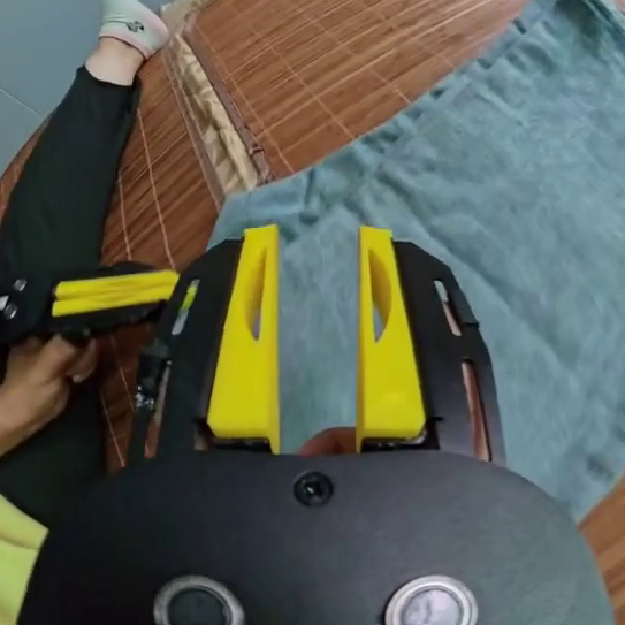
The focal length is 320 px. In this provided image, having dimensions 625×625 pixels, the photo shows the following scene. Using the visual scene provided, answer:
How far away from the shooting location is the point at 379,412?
0.221 feet

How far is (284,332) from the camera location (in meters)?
0.210

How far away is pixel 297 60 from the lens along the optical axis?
0.252 metres

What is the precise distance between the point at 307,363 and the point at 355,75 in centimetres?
24.5

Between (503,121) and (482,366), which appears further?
(503,121)

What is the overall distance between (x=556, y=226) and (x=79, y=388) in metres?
0.438

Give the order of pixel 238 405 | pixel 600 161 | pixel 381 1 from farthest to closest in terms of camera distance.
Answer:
pixel 381 1, pixel 600 161, pixel 238 405

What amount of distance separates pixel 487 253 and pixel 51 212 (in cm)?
42.0

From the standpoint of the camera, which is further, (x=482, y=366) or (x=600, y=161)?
(x=600, y=161)

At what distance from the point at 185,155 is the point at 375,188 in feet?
0.687

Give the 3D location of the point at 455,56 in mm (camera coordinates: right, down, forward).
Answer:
(126, -213, 199)

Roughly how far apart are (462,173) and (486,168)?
17mm

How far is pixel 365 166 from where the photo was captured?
201mm

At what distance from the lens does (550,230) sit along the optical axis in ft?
0.528

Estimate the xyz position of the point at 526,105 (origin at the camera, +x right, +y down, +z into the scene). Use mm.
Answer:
(155, -139, 163)

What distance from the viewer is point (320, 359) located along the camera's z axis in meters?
0.202

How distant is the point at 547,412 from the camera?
0.518ft

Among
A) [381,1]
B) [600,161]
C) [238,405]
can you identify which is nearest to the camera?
[238,405]

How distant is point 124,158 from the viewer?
1.105 feet

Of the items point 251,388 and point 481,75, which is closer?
point 251,388

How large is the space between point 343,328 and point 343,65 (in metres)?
0.238

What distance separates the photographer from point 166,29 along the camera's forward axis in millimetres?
330

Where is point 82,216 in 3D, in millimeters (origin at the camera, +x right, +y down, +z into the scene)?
(-267, -97, 301)
